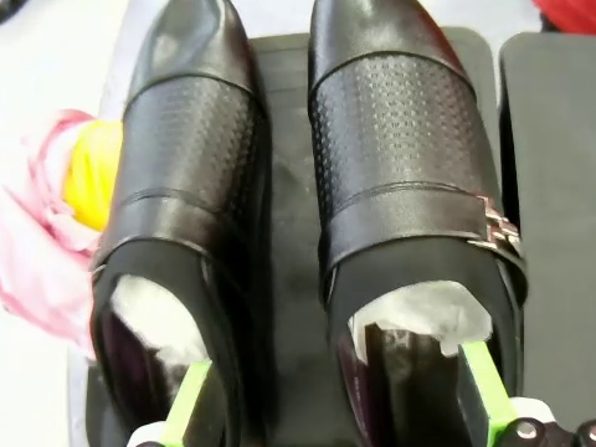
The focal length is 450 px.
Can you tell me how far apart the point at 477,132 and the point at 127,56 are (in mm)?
1802

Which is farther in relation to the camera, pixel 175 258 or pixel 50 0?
pixel 50 0

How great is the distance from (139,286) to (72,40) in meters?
2.09

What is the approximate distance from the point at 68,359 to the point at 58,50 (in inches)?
54.49

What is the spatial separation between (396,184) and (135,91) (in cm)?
15.2

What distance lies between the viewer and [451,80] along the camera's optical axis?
0.634ft

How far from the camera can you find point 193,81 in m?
0.21

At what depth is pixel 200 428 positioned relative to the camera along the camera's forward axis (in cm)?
11.5

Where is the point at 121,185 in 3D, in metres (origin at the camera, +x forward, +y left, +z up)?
(0.202, 0.084, 0.018)

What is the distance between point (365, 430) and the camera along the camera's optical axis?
164mm

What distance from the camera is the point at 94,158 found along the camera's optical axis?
589mm

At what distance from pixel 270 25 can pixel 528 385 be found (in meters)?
1.59

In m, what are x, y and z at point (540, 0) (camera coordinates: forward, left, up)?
(0.489, -0.317, 0.303)

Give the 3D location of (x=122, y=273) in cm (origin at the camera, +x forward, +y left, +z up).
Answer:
(17.0, 7.0, -1.9)

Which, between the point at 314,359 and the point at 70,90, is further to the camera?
the point at 70,90

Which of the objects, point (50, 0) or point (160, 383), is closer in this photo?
point (160, 383)

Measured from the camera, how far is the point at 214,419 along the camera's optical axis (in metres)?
0.13

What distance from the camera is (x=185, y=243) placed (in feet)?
0.55

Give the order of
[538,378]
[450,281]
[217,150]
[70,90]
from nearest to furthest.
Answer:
[450,281]
[217,150]
[538,378]
[70,90]

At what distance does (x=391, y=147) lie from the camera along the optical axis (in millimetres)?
173

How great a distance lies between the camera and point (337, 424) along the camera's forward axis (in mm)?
242

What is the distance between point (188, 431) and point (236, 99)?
0.16m

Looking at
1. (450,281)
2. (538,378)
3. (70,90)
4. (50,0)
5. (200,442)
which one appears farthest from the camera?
(50,0)
